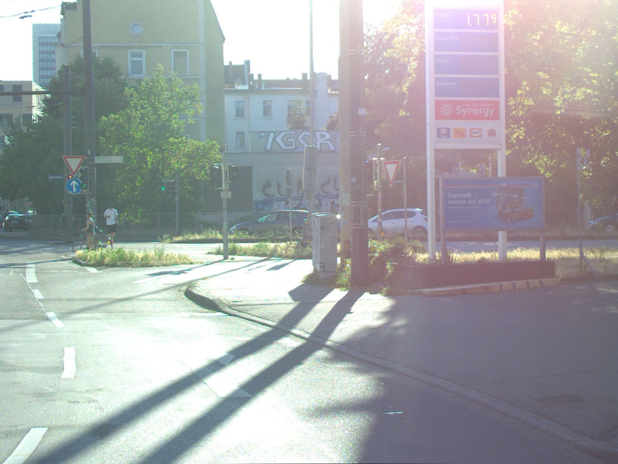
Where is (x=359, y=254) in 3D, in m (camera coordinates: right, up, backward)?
(1.13, -0.50, -29.66)

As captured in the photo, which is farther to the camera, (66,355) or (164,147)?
(164,147)

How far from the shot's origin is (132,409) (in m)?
10.7

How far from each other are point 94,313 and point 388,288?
5415mm

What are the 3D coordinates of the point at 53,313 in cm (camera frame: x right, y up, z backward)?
(-422, -134, -2198)

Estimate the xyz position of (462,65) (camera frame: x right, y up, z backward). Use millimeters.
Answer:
(3426, 3669, -29423)

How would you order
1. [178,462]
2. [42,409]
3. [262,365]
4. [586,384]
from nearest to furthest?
[178,462], [42,409], [586,384], [262,365]

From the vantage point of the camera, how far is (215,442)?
30.4 feet

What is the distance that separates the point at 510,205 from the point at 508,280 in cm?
128

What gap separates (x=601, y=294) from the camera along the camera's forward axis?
68.5 feet

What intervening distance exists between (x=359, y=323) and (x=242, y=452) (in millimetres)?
9720

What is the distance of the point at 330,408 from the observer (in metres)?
11.0

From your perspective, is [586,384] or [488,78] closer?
[586,384]

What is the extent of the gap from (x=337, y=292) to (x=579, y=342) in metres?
9.88

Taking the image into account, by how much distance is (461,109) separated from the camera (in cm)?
2942

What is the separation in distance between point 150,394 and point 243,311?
10490mm

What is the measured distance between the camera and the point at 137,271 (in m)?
36.1

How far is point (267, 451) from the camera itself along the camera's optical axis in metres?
8.84

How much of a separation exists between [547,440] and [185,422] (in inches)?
107

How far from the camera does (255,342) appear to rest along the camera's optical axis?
1691 centimetres

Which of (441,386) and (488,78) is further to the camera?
(488,78)

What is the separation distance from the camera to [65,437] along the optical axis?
30.6 feet

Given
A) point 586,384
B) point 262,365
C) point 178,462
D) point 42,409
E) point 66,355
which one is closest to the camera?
point 178,462
